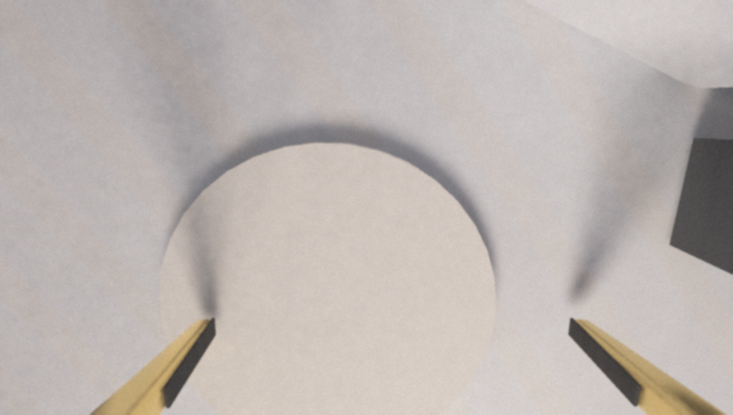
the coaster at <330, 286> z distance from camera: 4.9in.
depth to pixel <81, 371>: 5.4in.
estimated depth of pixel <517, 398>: 5.5in.
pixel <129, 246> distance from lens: 5.0in.
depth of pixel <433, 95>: 4.6in.
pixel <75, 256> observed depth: 5.0in.
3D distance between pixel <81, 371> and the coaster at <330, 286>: 3.4in.
